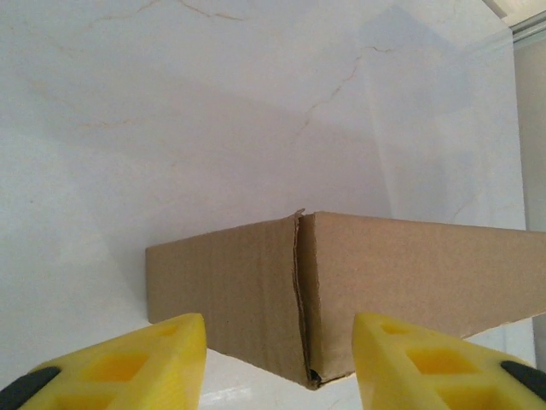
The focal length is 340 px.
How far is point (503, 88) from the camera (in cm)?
63.8
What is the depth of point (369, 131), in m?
0.381
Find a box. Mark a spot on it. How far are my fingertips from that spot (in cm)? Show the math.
Where the fingertips would meet: pixel (279, 329), depth ≈ 9.4 cm
Box: pixel (279, 288), depth ≈ 10.8 cm
Ahead = object depth − fingertip depth = 10.8 − 9.4 = 1.4 cm
Right of the fingertips ≈ 0.0 cm
Down from the fingertips ≈ -0.8 cm
Distance = √(ahead² + right² + down²) = √(1.4² + 0.0² + (-0.8)²) = 1.6 cm
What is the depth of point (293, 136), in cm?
31.4
